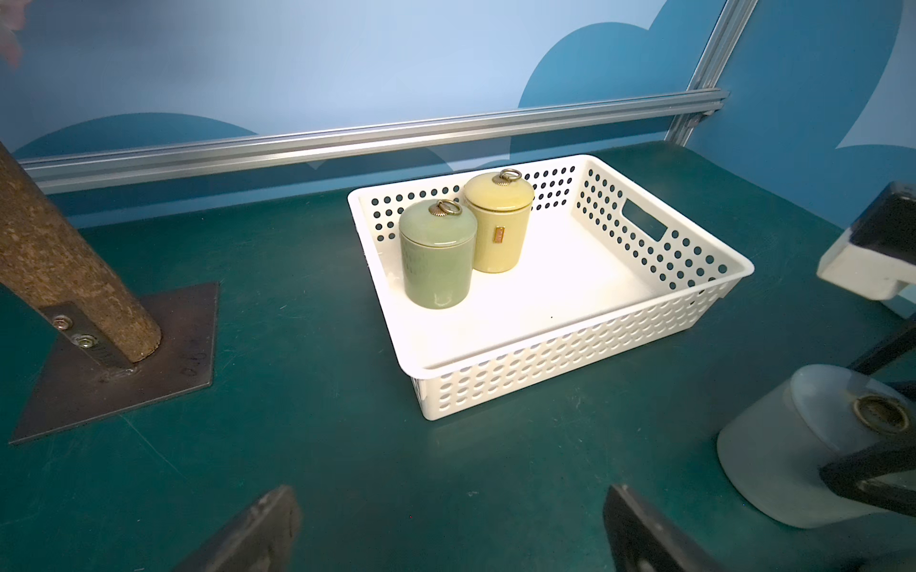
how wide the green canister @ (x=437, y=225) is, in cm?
7 cm

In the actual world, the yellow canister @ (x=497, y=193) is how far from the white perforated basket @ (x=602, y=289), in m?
0.16 m

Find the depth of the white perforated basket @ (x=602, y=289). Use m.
0.38 m

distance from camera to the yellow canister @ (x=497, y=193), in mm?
344 mm

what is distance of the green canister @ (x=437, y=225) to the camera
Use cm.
31 cm

